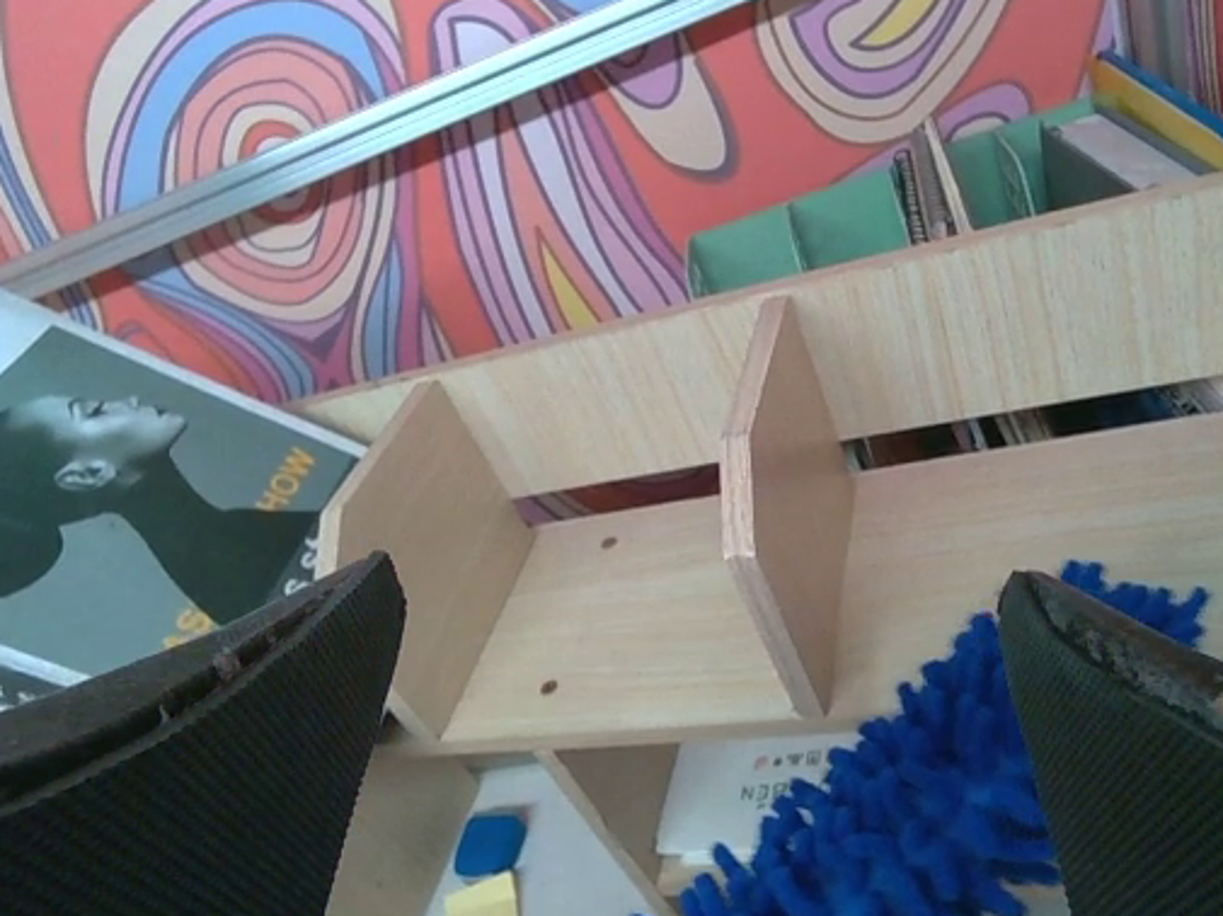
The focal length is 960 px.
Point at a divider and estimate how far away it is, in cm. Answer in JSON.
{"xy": [785, 464], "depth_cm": 36.7}
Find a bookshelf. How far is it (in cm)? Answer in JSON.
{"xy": [768, 607], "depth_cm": 33.3}
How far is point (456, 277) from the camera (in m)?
0.78
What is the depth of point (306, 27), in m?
0.67
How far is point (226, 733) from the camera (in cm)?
9.6
